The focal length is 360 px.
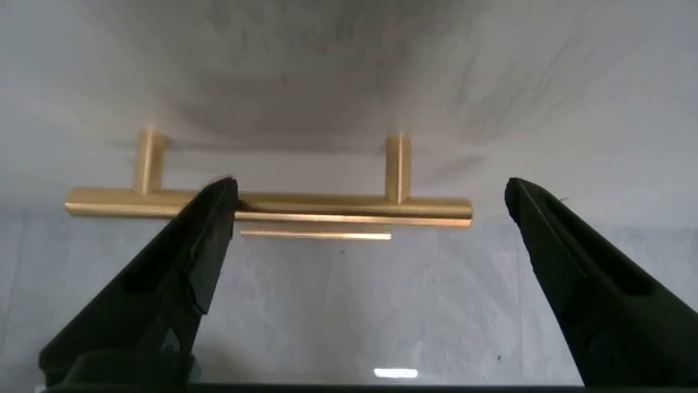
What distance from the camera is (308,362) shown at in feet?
1.730

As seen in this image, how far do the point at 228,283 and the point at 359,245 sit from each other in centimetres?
20.7

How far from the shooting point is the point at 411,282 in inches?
21.21

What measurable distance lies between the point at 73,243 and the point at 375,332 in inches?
19.24

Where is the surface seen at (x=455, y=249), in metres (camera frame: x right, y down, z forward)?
(0.163, 0.080, 0.542)

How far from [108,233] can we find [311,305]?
1.110ft

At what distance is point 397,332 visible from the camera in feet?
1.740

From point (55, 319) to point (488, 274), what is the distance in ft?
2.162

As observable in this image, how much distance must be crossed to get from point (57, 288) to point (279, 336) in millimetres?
352

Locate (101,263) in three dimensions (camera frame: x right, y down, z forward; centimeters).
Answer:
(-38.1, 10.3, 55.0)

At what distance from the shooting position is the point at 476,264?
53.9 centimetres

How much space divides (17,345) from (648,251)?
957 mm

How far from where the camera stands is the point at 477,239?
54.3cm

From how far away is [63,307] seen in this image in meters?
0.541

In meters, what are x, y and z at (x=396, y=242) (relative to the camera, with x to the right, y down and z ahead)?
(0.074, 0.070, 0.545)

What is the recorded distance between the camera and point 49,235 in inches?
21.97

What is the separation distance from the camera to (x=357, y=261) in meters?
0.544

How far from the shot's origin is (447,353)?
0.526 meters
